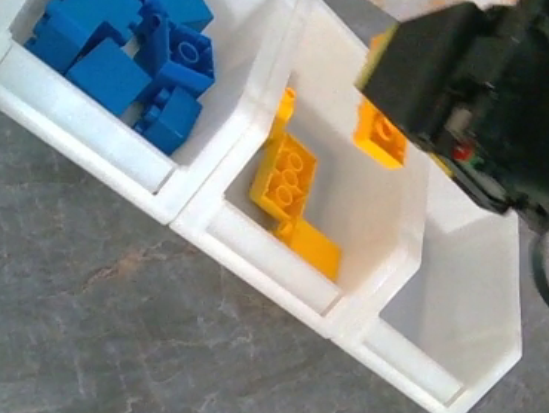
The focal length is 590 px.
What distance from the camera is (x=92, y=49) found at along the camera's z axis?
303 mm

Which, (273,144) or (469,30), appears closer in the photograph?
(469,30)

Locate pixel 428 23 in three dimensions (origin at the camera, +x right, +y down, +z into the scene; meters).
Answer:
(0.066, -0.078, 0.264)

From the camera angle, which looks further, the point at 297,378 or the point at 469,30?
the point at 297,378

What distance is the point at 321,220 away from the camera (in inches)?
16.46

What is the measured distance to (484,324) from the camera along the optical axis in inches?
16.27

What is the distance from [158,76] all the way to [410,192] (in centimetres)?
16.7

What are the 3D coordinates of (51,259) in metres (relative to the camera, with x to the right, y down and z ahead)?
(-0.108, 0.025, 0.276)

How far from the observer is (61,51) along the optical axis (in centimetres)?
29.1

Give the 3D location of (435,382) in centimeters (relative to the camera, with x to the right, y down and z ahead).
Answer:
(10.4, 11.4, 37.3)

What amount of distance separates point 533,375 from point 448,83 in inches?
16.18

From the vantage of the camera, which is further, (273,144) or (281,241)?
(273,144)

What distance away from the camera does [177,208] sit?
11.52 inches

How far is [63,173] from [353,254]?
6.94 inches

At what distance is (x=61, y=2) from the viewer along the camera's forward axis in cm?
28.5

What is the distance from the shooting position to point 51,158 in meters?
0.299

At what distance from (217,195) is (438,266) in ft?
0.855

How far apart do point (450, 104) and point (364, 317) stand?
5.59 inches

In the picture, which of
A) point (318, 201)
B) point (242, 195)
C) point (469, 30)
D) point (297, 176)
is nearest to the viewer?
point (469, 30)

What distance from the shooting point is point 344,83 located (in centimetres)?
41.9

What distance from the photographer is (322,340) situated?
0.378 meters

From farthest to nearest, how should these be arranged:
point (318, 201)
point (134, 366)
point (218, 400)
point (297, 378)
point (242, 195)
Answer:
point (318, 201)
point (242, 195)
point (297, 378)
point (218, 400)
point (134, 366)

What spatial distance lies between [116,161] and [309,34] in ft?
0.574
